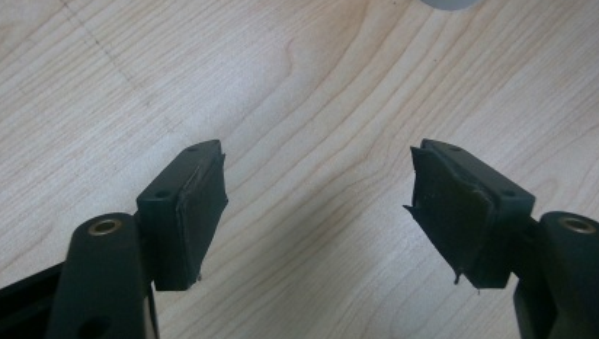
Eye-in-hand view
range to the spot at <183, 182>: 79 millimeters
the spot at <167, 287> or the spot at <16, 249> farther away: the spot at <16, 249>
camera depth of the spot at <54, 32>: 149 millimeters
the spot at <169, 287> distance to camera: 77 millimeters
